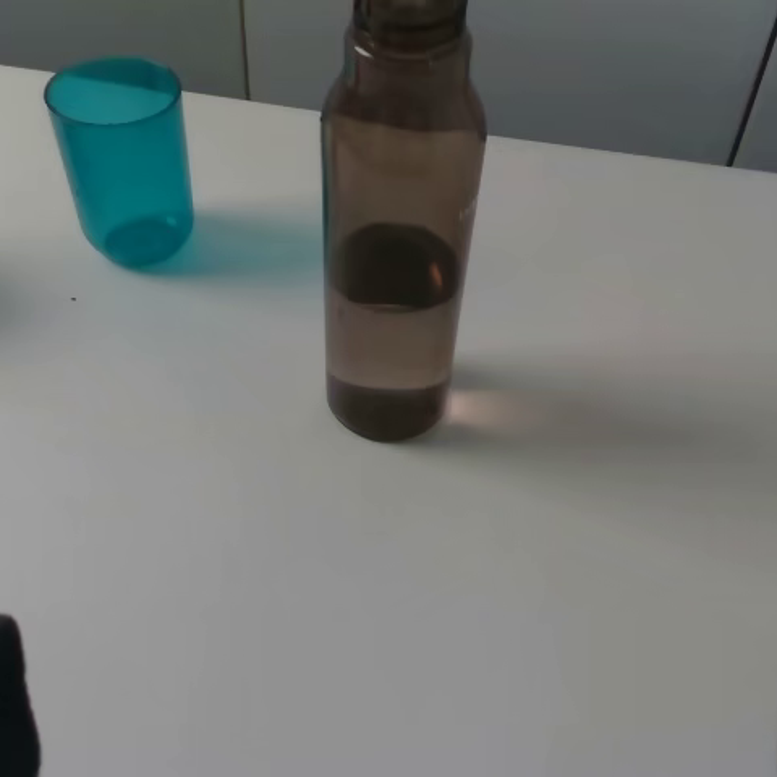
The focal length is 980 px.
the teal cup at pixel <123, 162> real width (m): 0.07
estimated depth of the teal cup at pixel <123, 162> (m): 0.52
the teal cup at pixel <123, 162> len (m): 0.12
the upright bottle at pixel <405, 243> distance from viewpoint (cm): 40
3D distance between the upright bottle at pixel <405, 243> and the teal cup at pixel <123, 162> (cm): 20
